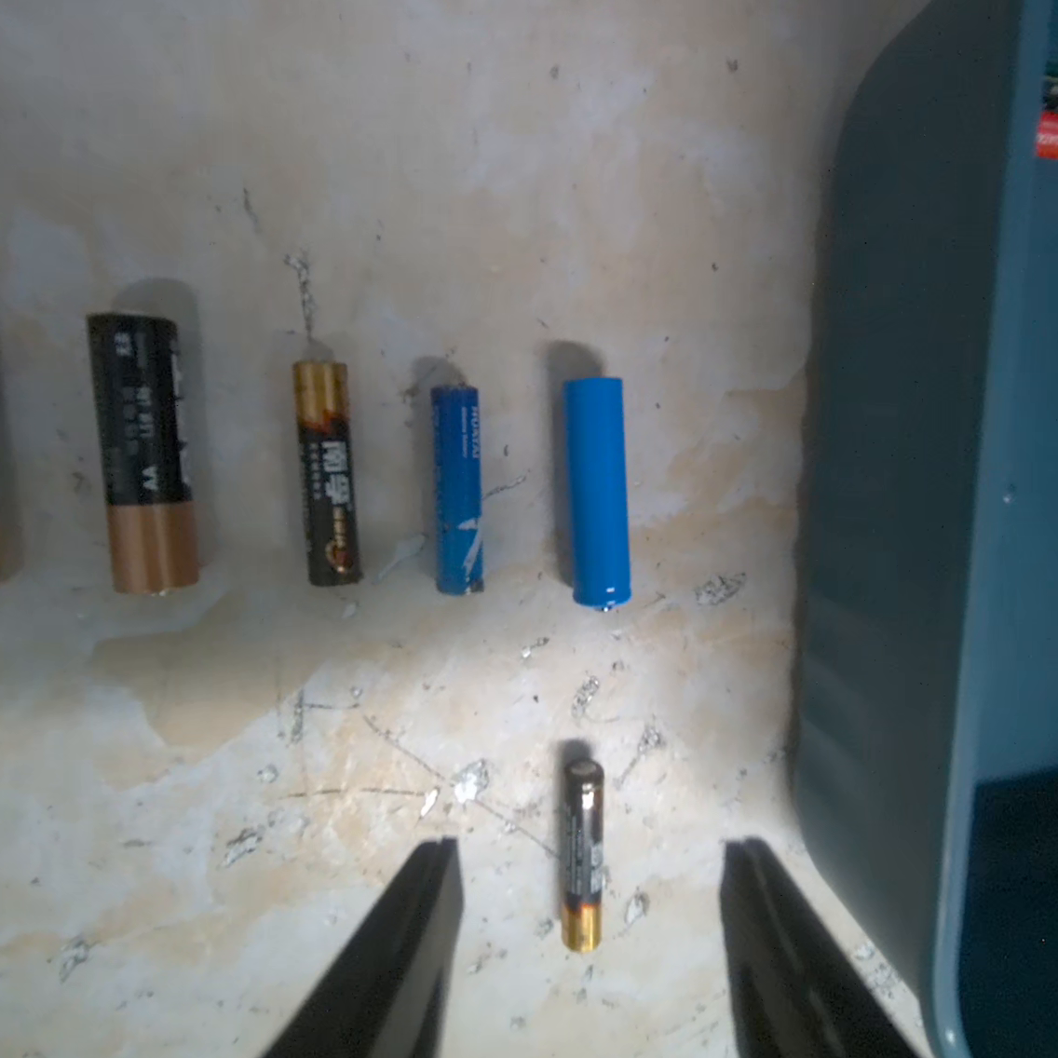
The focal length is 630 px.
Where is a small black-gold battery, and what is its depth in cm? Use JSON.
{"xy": [583, 776], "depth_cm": 15.1}
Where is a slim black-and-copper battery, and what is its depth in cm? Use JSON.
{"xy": [322, 380], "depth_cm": 12.5}
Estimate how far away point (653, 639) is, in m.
0.161
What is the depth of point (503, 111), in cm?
13.7
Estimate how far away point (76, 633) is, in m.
0.125
